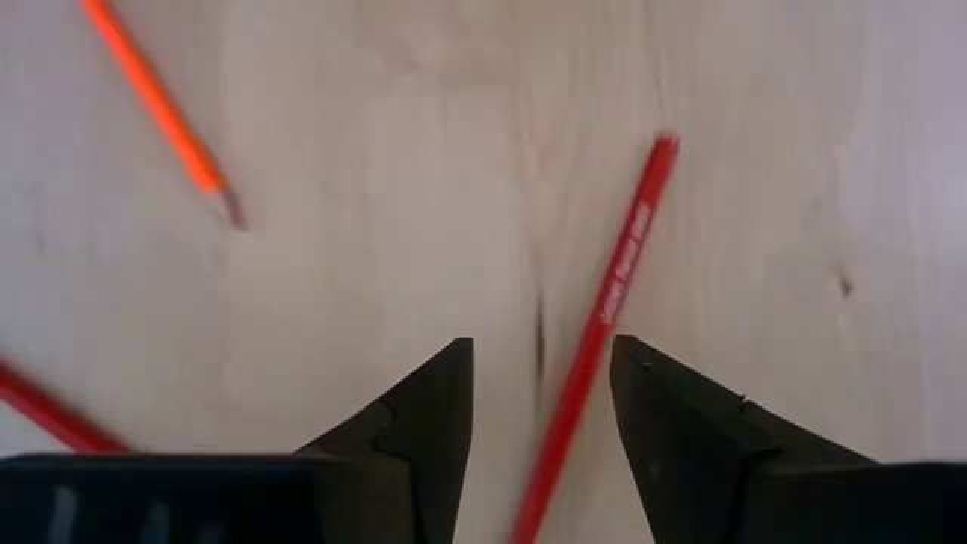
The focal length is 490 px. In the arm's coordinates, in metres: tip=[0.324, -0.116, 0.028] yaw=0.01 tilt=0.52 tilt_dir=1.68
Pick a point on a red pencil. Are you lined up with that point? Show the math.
Red pencil: pixel (656, 173)
Going straight down, the gripper lands at: (530, 362)
Error right in the picture ~ 0.041 m
Error up in the picture ~ 0.057 m
Picture right, in the arm's axes = (cos(yaw), sin(yaw)) = (cos(0.01), sin(0.01)) = (1.000, 0.010)
Picture up, in the arm's axes = (-sin(yaw), cos(yaw)) = (-0.010, 1.000)
Move = error right * picture right + error up * picture up = 0.041 * (1.000, 0.010) + 0.057 * (-0.010, 1.000) = (0.040, 0.057) m
Target = tip + move = (0.324, -0.116) + (0.040, 0.057) = (0.364, -0.059) m
Length of the move = sqrt(0.040**2 + 0.057**2) = 0.070 m
Lined up (within 0.02 m)? 0.070 >= 0.02, so no
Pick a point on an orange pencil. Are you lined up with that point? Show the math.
Orange pencil: pixel (159, 105)
Going straight down, the gripper lands at: (530, 362)
Error right in the picture ~ -0.121 m
Error up in the picture ~ 0.085 m
Picture right, in the arm's axes = (cos(yaw), sin(yaw)) = (cos(0.01), sin(0.01)) = (1.000, 0.010)
Picture up, in the arm's axes = (-sin(yaw), cos(yaw)) = (-0.010, 1.000)
Move = error right * picture right + error up * picture up = -0.121 * (1.000, 0.010) + 0.085 * (-0.010, 1.000) = (-0.122, 0.084) m
Target = tip + move = (0.324, -0.116) + (-0.122, 0.084) = (0.202, -0.032) m
Length of the move = sqrt((-0.122)**2 + 0.084**2) = 0.148 m
Lined up (within 0.02 m)? 0.148 >= 0.02, so no
